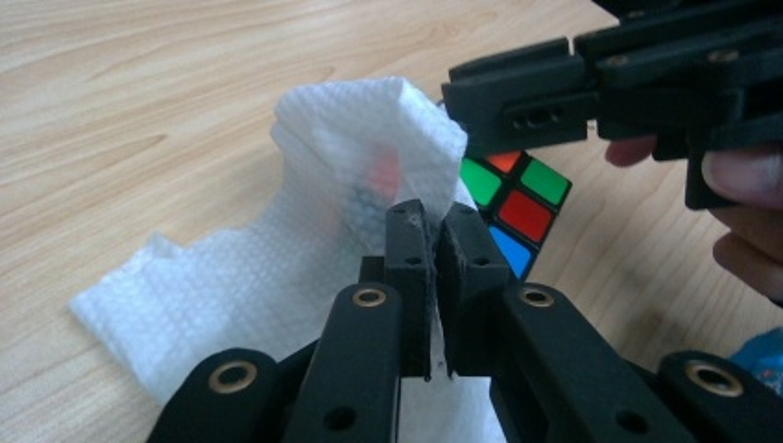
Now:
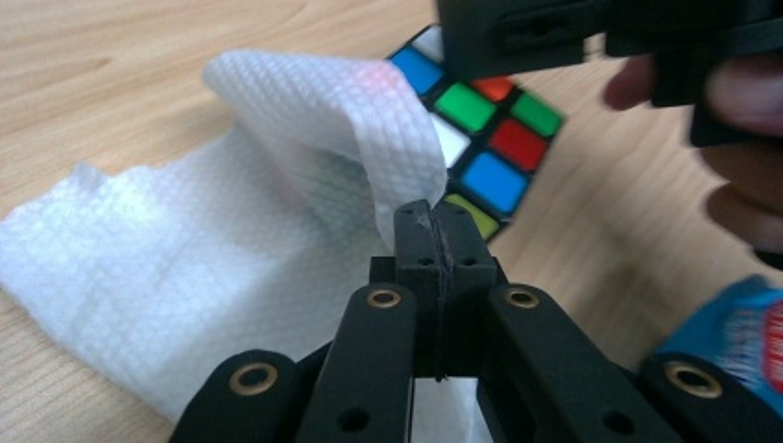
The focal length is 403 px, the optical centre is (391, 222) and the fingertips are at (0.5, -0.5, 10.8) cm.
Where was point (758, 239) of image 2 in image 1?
[772, 290]
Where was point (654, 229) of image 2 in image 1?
[675, 277]
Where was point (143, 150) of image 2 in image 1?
[195, 218]
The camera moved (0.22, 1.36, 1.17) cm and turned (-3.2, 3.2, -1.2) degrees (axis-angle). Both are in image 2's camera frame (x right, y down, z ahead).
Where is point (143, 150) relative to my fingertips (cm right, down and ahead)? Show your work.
Match in image 1: (195, 218)
Lens distortion: small
Corrected for the turn = (195, 218) rotated by (3.2, -3.2, 1.2) degrees = (166, 191)
Disparity in y = 191 - 150 = 41 px
Pixels from centre = 191 - 222 = -31 px
Depth = (focal length * move down - pixels from centre * move ahead) / disparity = (403 * 1.36 - (-31) * 1.17) / 41 = (548.08 - (-36.27)) / 41 = 584.35 / 41 = 14.3 cm
Right of the camera: about -9.0 cm
Down from the camera: about -2.6 cm
Offset = (right, down, depth) - fingertips = (-9.0, -2.6, 14.3) - (0.5, -0.5, 10.8) = (-9.5, -2.1, 3.5) cm
Between the fingers? no
